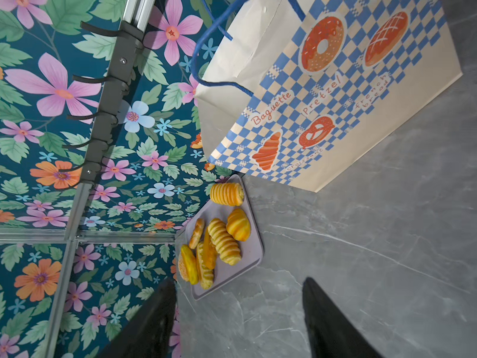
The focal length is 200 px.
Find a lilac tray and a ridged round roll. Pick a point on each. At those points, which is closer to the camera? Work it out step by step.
Lilac tray: pixel (226, 272), depth ≈ 62.0 cm
Ridged round roll: pixel (227, 249), depth ≈ 55.4 cm
Comparison: 55.4 < 62.0
Closer: ridged round roll
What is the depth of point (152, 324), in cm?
6.8
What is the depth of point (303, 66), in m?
0.21
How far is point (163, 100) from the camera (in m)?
0.42
